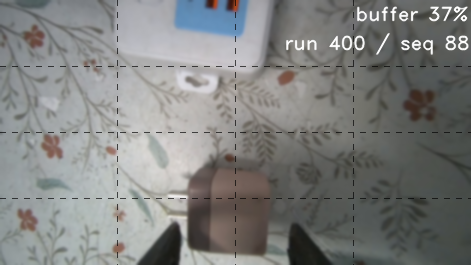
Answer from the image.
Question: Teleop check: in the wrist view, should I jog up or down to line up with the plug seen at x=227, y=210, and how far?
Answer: Up 0.7 cm.

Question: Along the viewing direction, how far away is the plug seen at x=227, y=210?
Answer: 9.8 cm.

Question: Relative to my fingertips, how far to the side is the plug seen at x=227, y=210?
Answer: Left 0.3 cm.

